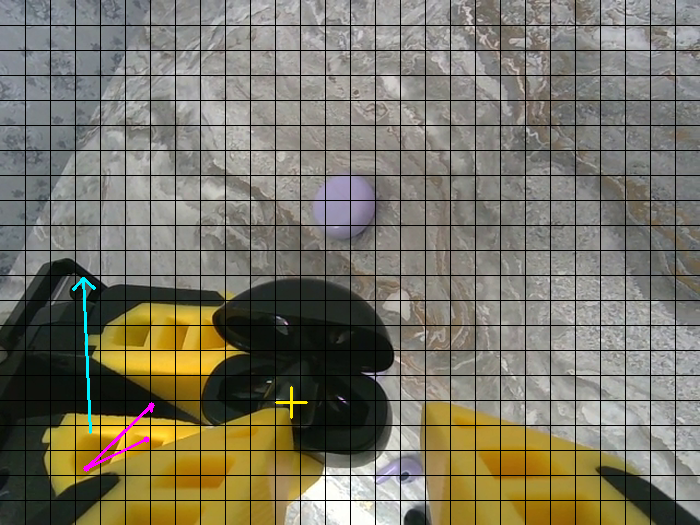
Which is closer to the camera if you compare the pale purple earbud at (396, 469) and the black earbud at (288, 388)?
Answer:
black earbud
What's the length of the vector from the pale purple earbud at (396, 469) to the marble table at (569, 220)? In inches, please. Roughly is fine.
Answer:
7
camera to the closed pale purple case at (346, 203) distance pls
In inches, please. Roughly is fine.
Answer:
12
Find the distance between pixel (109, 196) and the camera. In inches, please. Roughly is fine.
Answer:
20
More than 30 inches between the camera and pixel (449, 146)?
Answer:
No.
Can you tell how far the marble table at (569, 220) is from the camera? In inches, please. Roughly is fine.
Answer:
10
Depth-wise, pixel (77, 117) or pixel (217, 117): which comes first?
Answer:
pixel (217, 117)
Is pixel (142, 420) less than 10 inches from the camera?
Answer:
Yes.
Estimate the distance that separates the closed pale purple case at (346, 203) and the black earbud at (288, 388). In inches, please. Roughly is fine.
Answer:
9
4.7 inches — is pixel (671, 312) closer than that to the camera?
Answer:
No.
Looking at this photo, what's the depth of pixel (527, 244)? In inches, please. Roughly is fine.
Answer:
10
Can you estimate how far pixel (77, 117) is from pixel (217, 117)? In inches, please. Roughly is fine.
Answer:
12
